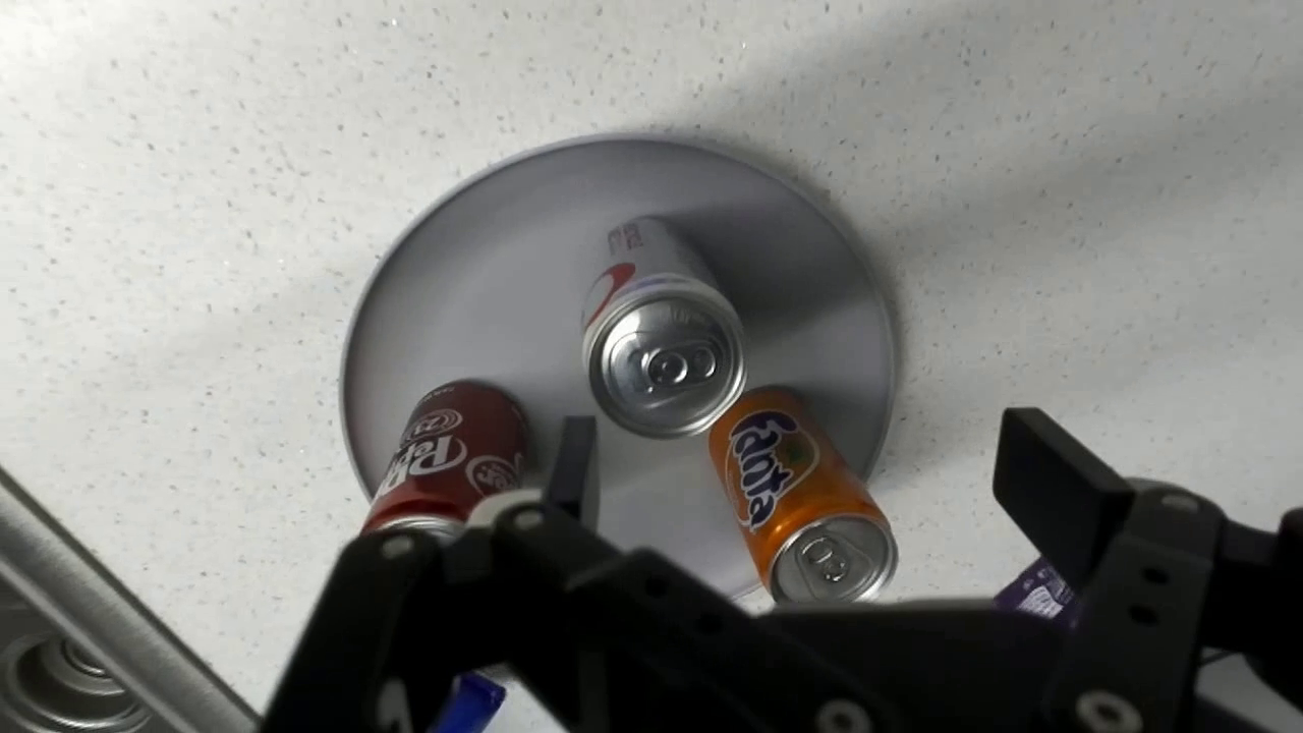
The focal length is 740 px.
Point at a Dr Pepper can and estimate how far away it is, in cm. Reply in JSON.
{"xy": [447, 447], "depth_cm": 29.8}
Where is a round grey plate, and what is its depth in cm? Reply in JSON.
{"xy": [477, 295], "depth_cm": 33.7}
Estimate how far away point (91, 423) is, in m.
0.34
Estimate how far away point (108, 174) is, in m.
0.30
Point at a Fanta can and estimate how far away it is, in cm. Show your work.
Location: (790, 477)
Edges: (739, 523), (856, 475)
Span in the image = √((856 - 739)² + (523 - 475)²) = 126 px
True span ≈ 5.2 cm
Depth = focal length × true span / span in the image = 740 × 5.2 / 126 = 30.5 cm
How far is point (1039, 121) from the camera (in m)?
0.34
